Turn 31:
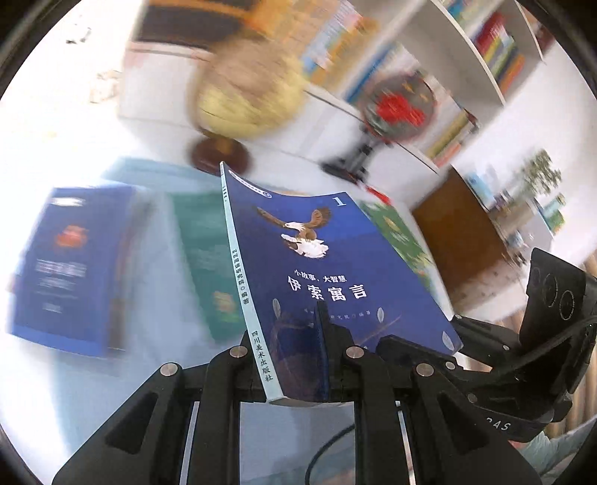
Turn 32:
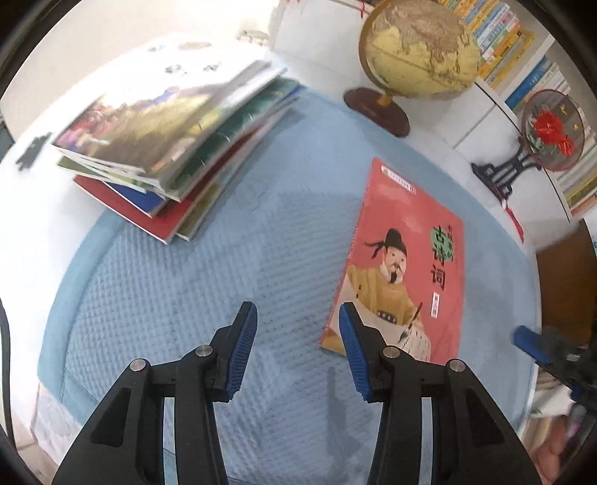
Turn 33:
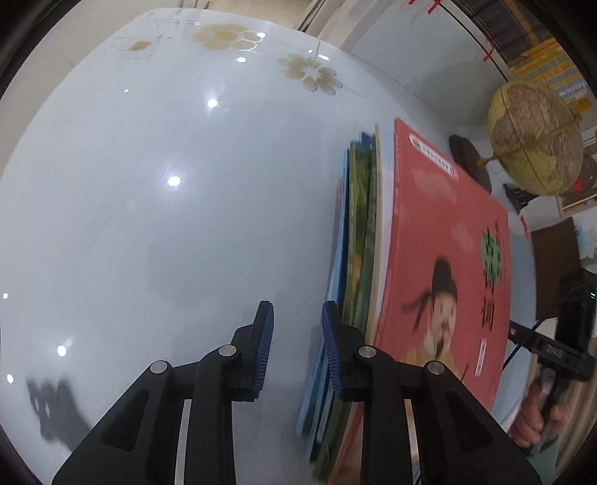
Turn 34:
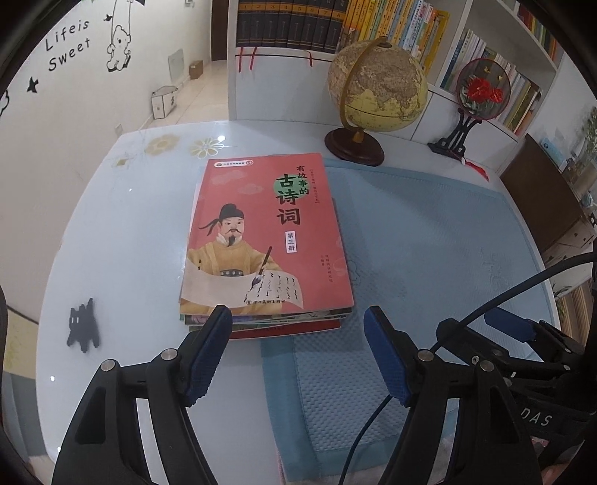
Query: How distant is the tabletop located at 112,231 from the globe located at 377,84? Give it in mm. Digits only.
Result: 445
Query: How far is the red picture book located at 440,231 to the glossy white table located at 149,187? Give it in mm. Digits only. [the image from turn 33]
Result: 164
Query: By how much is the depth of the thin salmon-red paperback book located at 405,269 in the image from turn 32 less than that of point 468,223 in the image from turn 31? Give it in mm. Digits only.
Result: 383
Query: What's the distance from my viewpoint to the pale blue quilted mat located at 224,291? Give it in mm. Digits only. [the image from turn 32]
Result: 145
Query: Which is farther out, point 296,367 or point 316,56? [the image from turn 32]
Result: point 316,56
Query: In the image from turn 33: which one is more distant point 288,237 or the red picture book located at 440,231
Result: point 288,237
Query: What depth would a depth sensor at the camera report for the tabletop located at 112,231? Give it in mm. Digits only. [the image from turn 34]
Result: 267
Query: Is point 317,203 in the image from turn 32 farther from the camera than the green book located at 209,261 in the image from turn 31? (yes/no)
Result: no
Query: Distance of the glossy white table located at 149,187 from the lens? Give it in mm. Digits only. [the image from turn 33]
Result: 110
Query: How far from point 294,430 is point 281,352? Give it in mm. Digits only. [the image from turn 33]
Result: 56
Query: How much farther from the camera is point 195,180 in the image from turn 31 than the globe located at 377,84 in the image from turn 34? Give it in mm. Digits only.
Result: 86
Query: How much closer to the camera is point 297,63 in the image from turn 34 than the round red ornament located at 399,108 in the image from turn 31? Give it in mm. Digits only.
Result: 78
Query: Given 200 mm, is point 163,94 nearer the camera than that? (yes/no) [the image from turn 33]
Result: yes
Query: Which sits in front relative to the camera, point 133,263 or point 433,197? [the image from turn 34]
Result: point 133,263
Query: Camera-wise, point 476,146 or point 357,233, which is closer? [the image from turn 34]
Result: point 357,233
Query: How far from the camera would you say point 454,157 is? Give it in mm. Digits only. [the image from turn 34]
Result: 521
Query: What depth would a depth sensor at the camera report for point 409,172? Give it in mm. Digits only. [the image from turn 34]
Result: 418
